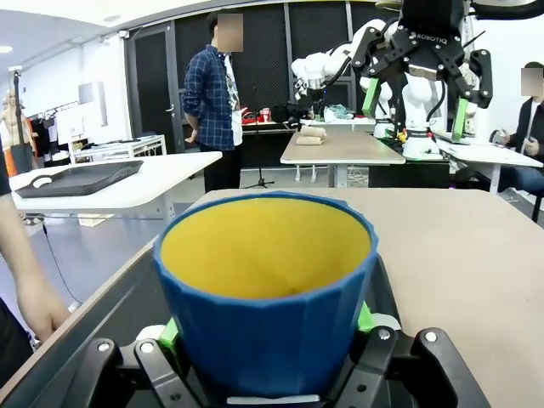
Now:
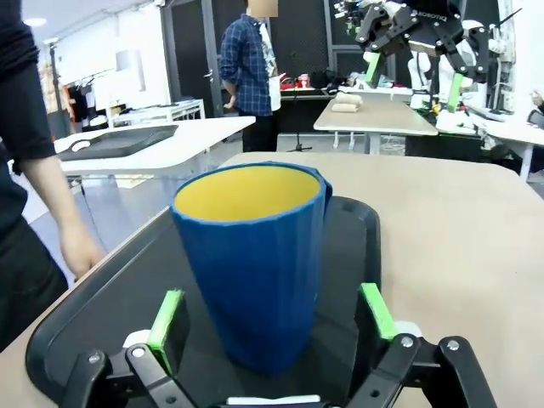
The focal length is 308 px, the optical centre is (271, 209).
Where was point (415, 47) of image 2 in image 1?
[415, 71]
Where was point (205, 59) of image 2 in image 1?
[167, 94]
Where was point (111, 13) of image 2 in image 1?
[76, 43]
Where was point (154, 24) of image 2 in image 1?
[117, 56]
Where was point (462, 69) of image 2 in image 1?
[467, 94]
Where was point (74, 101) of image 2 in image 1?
[36, 134]
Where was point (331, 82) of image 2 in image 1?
[292, 116]
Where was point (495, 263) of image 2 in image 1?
[504, 294]
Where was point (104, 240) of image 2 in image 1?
[67, 283]
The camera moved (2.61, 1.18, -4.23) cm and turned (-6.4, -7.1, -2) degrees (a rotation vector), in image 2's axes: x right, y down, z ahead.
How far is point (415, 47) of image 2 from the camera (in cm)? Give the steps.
Same point in image 1: (415, 71)
Lens distortion: too large to triangulate
Depth ≈ 28.0 cm
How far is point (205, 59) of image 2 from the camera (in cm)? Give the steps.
Same point in image 1: (167, 94)
Lens distortion: too large to triangulate
Depth ≈ 459.6 cm
